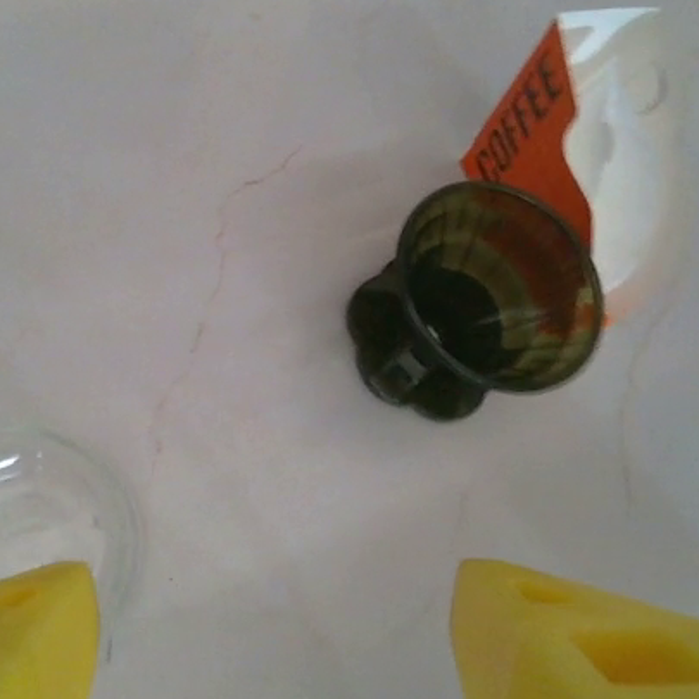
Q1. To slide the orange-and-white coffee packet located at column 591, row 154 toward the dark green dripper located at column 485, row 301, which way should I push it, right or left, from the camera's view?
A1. Left.

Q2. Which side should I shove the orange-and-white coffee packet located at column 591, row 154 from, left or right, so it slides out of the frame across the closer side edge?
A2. Left.

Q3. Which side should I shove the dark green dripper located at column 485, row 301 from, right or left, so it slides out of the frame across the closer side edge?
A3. Left.

